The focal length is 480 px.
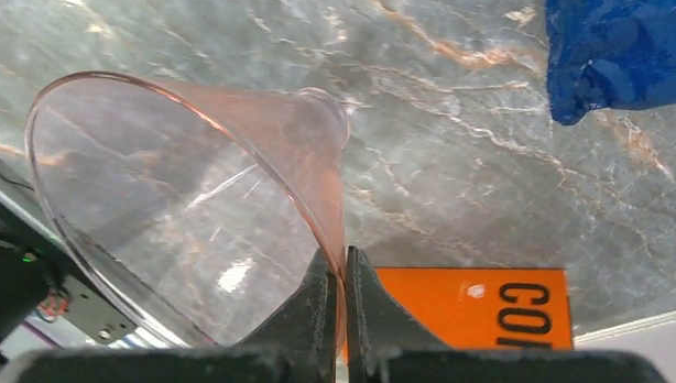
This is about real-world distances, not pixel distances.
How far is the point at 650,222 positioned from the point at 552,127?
72 millimetres

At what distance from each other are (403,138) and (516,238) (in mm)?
83

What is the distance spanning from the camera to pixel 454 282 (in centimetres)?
26.3

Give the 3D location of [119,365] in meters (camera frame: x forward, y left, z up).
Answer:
(0.034, 0.015, -0.012)

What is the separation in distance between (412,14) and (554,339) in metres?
0.157

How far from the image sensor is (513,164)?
0.226 meters

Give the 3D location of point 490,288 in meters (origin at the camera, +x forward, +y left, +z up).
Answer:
(0.250, -0.082, -0.052)

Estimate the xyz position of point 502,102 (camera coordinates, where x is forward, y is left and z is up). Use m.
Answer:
(0.210, -0.073, 0.039)

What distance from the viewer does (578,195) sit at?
226 millimetres

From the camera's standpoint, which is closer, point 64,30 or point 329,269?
point 329,269

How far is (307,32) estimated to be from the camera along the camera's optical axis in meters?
0.216

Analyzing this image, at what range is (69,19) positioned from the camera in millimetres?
246

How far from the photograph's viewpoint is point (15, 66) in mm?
275

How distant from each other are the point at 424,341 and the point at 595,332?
248 mm

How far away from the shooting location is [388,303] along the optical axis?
9.8 cm

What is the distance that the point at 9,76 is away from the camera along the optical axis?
0.281 m

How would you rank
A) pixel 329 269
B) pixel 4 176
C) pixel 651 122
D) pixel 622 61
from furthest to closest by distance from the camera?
pixel 4 176 → pixel 651 122 → pixel 622 61 → pixel 329 269

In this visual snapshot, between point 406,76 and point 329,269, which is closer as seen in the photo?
point 329,269

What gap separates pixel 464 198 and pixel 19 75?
26.2 cm

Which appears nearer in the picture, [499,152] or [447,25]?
[447,25]

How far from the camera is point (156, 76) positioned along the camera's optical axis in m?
0.252

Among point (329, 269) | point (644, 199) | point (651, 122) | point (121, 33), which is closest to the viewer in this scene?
point (329, 269)

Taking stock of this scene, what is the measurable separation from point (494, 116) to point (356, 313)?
15.1cm
